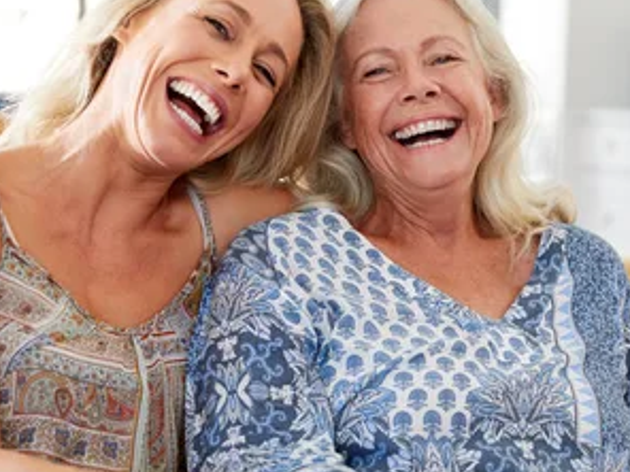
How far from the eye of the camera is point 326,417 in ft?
5.14

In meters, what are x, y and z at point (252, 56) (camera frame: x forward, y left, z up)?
(1.68, 0.07, 0.20)

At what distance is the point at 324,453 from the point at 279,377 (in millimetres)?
95

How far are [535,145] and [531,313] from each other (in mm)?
4581

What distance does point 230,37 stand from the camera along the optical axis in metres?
1.68

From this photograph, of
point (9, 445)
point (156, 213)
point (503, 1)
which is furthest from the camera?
point (503, 1)

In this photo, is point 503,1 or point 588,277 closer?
point 588,277

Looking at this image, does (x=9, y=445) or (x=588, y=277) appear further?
(x=588, y=277)

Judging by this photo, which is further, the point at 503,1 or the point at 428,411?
the point at 503,1

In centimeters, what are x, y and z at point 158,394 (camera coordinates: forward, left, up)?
(158, 16, -17)

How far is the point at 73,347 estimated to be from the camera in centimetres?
152

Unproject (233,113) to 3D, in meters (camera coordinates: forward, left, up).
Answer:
(1.67, 0.09, 0.14)

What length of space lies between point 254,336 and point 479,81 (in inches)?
19.5

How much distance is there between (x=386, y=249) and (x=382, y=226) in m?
0.07

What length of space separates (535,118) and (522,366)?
431 mm

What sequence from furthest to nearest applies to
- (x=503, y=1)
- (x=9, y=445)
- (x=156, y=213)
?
(x=503, y=1), (x=156, y=213), (x=9, y=445)

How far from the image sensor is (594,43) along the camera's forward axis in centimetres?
578

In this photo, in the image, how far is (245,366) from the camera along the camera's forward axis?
1.53 metres

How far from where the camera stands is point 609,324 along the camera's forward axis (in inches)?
67.7

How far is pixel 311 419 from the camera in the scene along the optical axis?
5.03 feet

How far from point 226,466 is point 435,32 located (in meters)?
0.63

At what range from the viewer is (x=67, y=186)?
1639 millimetres

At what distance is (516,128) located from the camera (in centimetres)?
192
